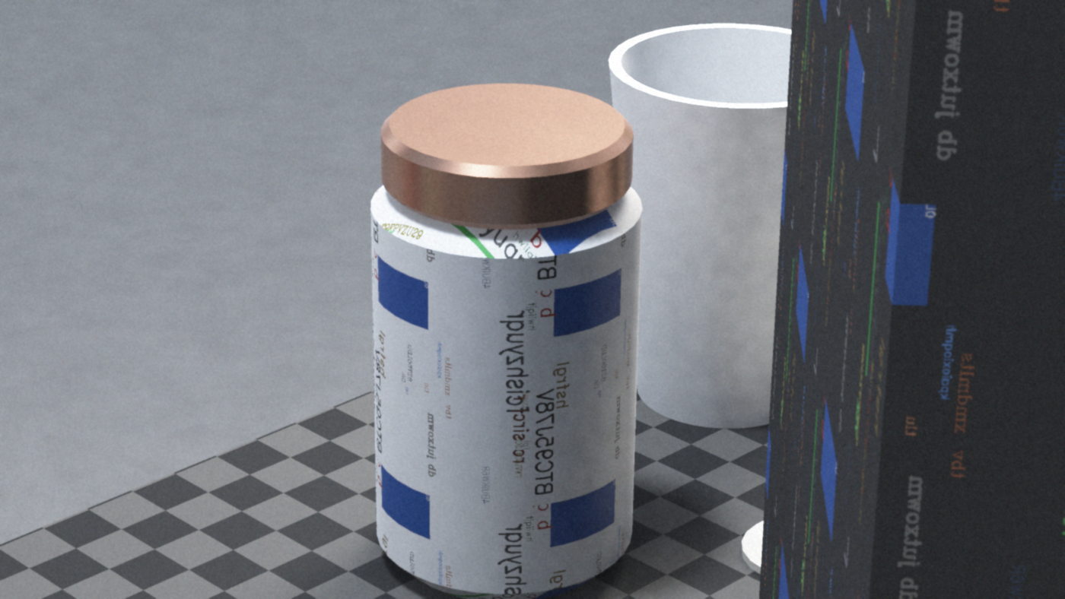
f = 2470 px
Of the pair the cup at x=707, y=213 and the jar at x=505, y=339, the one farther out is the cup.
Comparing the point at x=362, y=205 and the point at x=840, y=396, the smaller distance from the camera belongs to the point at x=840, y=396.
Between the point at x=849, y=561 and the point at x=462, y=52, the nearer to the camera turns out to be the point at x=849, y=561.
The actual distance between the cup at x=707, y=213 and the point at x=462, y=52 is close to 3.26 m.
